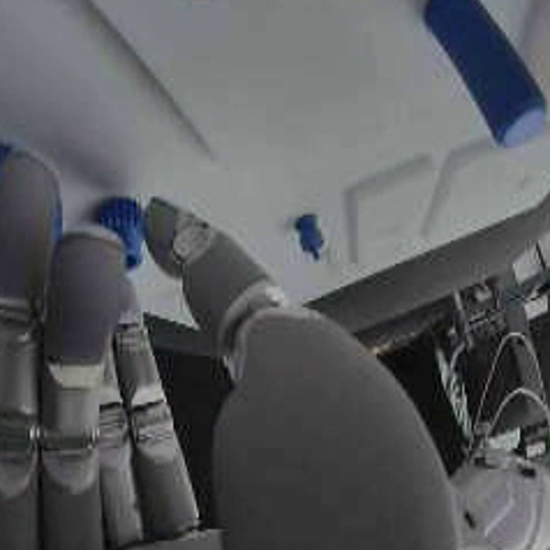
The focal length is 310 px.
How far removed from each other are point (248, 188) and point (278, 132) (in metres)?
0.032

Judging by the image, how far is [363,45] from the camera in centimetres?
8.8

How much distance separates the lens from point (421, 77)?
10.7 cm

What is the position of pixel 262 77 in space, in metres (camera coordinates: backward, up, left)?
(-0.092, 0.049, 0.002)

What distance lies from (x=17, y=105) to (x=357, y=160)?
138mm

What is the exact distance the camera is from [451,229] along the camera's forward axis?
276mm

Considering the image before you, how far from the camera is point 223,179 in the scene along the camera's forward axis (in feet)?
0.438

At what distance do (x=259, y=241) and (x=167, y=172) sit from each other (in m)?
0.083

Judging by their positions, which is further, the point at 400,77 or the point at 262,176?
the point at 262,176

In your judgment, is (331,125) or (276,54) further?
(331,125)

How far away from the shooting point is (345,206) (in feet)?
0.621

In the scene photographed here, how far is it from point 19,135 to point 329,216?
0.530 feet

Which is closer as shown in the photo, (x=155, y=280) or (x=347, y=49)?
(x=347, y=49)

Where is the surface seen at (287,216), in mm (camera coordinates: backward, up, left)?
(-178, 26, -7)

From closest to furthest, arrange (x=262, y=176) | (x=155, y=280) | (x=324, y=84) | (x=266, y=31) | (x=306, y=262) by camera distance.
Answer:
1. (x=266, y=31)
2. (x=324, y=84)
3. (x=262, y=176)
4. (x=155, y=280)
5. (x=306, y=262)

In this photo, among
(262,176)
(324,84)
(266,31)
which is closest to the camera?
(266,31)

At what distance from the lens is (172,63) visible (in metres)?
0.075

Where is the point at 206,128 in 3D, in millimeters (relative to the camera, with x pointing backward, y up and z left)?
(-100, 39, 21)

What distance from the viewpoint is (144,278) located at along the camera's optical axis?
0.177 meters

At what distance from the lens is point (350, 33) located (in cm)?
8.4

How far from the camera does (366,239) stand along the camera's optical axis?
226 mm

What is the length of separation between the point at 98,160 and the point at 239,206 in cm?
7.2
